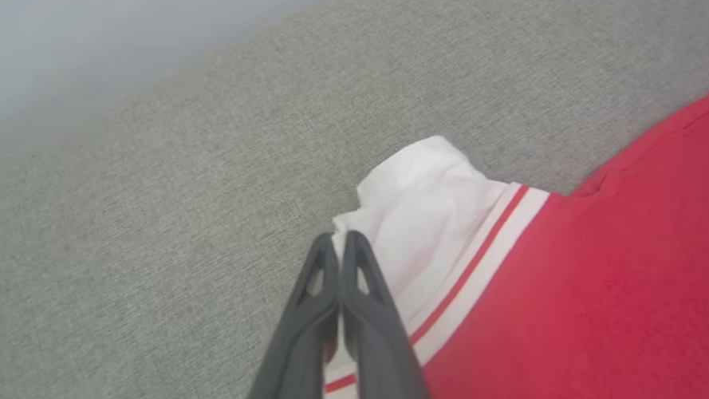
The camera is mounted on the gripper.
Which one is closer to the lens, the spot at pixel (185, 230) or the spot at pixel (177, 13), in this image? The spot at pixel (185, 230)
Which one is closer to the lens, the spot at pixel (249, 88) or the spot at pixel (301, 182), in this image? The spot at pixel (301, 182)
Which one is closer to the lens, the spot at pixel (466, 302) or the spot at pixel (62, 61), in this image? The spot at pixel (466, 302)
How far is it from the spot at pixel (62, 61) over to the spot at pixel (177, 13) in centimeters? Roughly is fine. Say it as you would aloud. Eleven centimetres
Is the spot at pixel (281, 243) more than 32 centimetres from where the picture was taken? No
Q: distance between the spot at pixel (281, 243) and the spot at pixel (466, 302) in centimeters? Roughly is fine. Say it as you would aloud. Ten centimetres
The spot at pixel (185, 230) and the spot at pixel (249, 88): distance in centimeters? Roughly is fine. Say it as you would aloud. Ten centimetres
